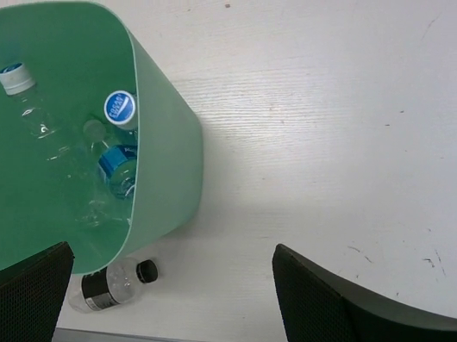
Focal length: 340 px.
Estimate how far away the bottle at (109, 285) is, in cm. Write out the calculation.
Real size ≈ 14.2 cm
Edges: (68, 300), (157, 269)
Size in the image = √((157 − 68)² + (300 − 269)²) = 94 px
Distance from the camera = focal length × real size ÷ size in the image = 340 × 14.2 ÷ 94 = 51.4 cm
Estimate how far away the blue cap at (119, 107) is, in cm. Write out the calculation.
Real size ≈ 3.1 cm
Edges: (119, 90), (120, 127)
Size in the image = √((120 − 119)² + (127 − 90)²) = 37 px
Distance from the camera = focal length × real size ÷ size in the image = 340 × 3.1 ÷ 37 = 28.5 cm
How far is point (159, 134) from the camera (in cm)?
27.6
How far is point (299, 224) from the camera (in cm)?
45.1
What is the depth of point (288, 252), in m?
0.130
